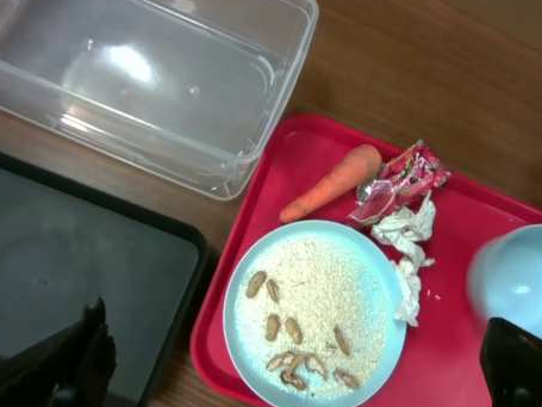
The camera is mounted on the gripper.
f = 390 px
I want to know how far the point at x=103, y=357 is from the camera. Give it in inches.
Approx. 3.7 inches
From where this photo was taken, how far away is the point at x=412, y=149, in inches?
Approx. 17.1 inches
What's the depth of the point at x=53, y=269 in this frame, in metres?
Approx. 0.372 metres
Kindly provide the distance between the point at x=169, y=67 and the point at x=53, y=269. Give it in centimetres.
Approx. 24.0 centimetres
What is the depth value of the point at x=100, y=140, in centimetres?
Approx. 40.6 centimetres
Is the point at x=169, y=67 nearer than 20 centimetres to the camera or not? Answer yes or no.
No
